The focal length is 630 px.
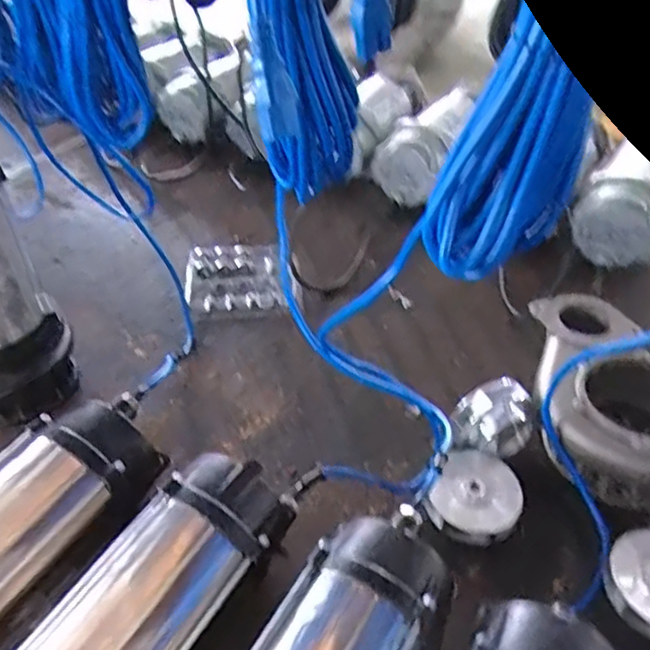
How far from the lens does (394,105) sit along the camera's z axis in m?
1.288

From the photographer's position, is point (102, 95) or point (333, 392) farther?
point (333, 392)

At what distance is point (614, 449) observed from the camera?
0.648 metres

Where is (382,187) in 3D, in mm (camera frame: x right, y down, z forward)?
(99, -236, 1098)

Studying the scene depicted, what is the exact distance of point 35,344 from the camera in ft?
2.405

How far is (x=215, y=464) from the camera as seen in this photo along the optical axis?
569mm

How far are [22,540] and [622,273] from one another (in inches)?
35.62

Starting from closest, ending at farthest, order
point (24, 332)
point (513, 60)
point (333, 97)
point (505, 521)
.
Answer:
point (513, 60)
point (333, 97)
point (505, 521)
point (24, 332)

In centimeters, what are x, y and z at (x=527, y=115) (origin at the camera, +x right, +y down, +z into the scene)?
(11.9, -12.3, 37.9)

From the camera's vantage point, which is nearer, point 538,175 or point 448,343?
point 538,175

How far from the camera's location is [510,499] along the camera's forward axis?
0.633 m

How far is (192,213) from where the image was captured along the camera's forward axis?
1.069 metres

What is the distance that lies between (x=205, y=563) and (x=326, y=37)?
431 millimetres

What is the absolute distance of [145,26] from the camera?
1401mm

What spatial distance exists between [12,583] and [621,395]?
656 millimetres

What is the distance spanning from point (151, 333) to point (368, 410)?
1.091 feet

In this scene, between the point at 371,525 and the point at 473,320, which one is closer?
the point at 371,525

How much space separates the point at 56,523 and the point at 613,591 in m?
0.508

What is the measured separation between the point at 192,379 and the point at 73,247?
383 mm

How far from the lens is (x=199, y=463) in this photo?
0.577 metres

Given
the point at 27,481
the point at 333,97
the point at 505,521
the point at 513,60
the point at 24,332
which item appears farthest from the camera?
the point at 24,332

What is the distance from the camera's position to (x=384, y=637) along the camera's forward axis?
0.473 metres

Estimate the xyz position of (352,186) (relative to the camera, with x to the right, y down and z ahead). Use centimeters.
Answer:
(4.8, -23.9, 109.8)
